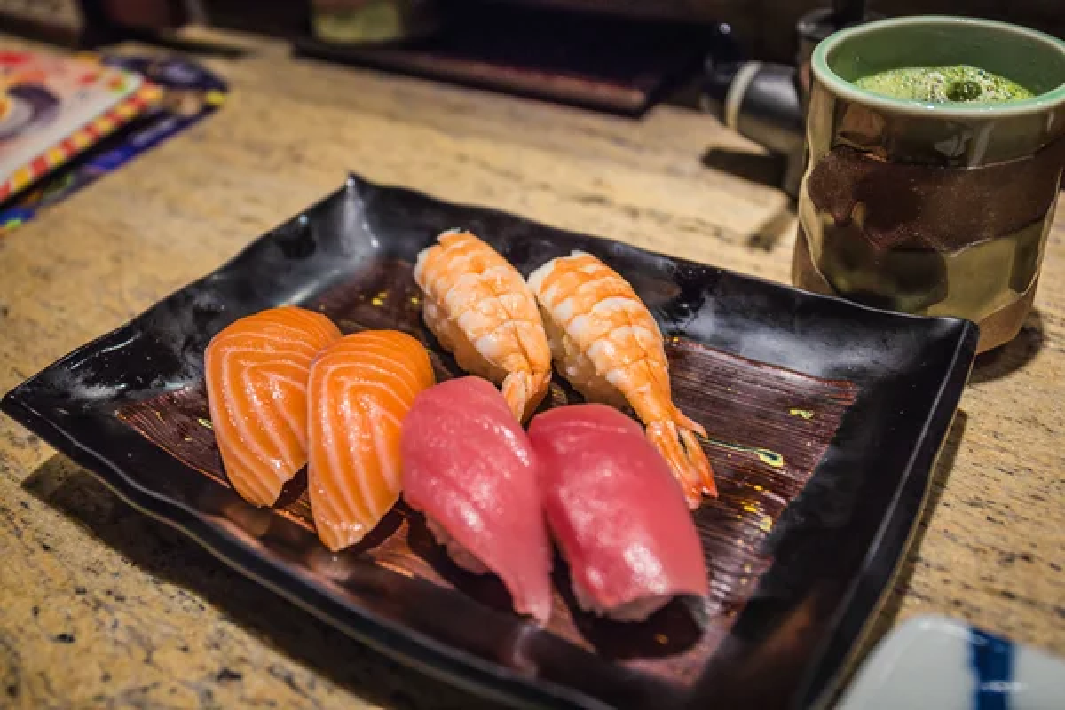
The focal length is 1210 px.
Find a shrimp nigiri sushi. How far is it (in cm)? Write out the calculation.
Location: (618, 359)
Opposite edges: (552, 260), (712, 496)
Size in pixels = √((712 − 552)² + (496 − 260)²) = 285 px
Actual size ≈ 8.8 cm
Distance = focal length × actual size ÷ size in pixels = 1210 × 8.8 ÷ 285 = 37.4 cm
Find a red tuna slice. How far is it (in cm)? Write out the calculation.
Location: (480, 487)
Opposite edges: (433, 387), (540, 622)
Size in pixels = √((540 − 433)² + (622 − 387)²) = 258 px
Actual size ≈ 6.9 cm
Distance = focal length × actual size ÷ size in pixels = 1210 × 6.9 ÷ 258 = 32.4 cm
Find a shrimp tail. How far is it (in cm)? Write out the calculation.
Location: (684, 457)
Opposite edges: (668, 421), (702, 499)
Size in pixels = √((702 − 668)² + (499 − 421)²) = 85 px
Actual size ≈ 2.5 cm
Distance = focal length × actual size ÷ size in pixels = 1210 × 2.5 ÷ 85 = 35.6 cm
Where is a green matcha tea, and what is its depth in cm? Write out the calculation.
Location: (945, 86)
Opposite edges: (854, 82), (1033, 94)
Size in pixels = √((1033 − 854)² + (94 − 82)²) = 179 px
Actual size ≈ 5.5 cm
Distance = focal length × actual size ÷ size in pixels = 1210 × 5.5 ÷ 179 = 37.2 cm
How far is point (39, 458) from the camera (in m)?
0.398
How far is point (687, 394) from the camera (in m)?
0.383
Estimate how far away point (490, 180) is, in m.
0.544
